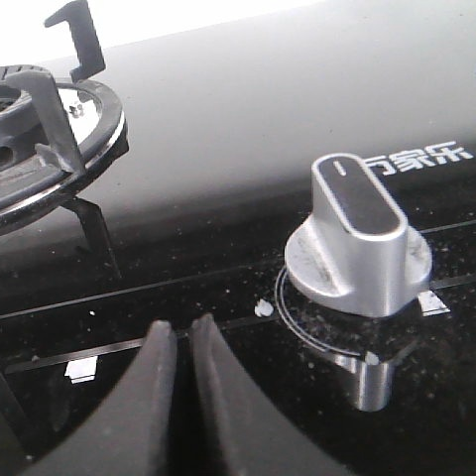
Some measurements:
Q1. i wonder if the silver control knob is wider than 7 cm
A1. No.

